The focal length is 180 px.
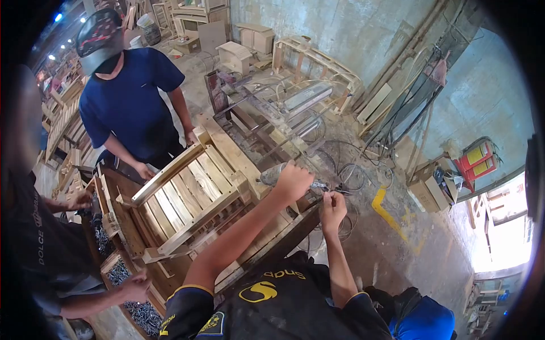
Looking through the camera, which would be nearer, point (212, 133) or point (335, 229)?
point (335, 229)

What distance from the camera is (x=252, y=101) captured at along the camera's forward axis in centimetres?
71.3

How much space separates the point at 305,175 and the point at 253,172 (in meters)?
0.21

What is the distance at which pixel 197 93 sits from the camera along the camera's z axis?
1.95 meters

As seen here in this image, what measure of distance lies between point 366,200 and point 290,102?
148.9cm

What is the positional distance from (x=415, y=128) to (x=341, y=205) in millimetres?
1703

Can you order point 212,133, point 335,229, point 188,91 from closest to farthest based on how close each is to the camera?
point 335,229 < point 212,133 < point 188,91

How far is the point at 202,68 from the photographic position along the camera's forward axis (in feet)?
6.82

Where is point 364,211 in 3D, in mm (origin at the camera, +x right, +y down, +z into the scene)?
(981, 358, 1661)

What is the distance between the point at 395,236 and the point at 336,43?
227.1cm

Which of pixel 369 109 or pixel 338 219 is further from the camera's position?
pixel 369 109

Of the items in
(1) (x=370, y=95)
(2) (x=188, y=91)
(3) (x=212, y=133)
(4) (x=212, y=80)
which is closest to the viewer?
(3) (x=212, y=133)

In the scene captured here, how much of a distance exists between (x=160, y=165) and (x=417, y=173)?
2.72 m

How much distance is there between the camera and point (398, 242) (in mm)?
1536

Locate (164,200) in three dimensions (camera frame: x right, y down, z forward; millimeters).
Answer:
(-463, 95, 641)

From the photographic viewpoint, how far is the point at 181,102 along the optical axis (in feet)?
2.65

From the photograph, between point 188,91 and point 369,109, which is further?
point 188,91

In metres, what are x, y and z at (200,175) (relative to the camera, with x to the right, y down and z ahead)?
(-0.300, -0.012, 0.690)

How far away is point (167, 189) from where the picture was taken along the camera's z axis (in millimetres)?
658

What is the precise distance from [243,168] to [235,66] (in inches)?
88.74

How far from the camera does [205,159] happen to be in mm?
716

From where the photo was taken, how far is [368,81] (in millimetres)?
1520

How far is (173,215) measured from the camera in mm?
628
